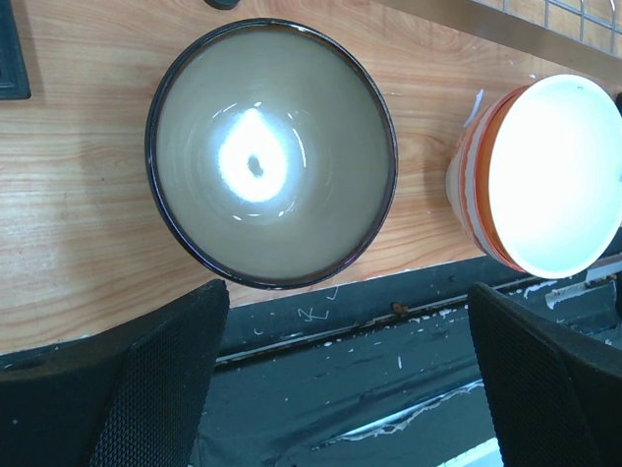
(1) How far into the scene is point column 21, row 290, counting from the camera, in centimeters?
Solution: About 19.6 centimeters
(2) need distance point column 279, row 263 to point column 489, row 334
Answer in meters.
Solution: About 0.102 meters
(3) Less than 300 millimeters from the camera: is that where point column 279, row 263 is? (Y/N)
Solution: Y
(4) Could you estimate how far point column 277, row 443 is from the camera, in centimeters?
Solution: About 25.0 centimeters
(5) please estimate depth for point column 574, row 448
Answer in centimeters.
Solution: About 7.4 centimeters
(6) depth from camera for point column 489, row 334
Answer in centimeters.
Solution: About 12.0 centimeters
